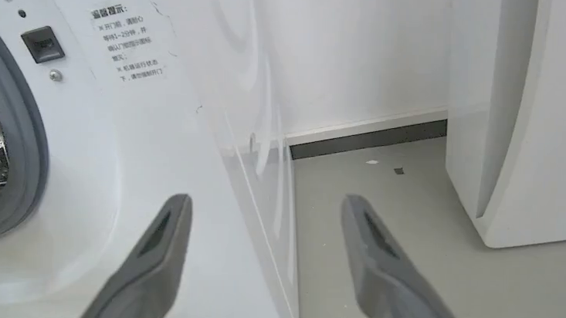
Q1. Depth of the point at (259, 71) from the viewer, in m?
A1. Estimated at 0.581 m.

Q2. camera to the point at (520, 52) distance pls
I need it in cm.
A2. Roughly 44.4 cm.

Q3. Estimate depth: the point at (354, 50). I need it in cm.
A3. Maybe 76.3 cm.

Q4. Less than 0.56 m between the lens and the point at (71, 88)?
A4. yes

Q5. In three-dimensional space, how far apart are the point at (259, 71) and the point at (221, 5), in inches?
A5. Around 7.8 in, point to point.

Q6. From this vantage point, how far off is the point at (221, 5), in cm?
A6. Looks like 38.7 cm.

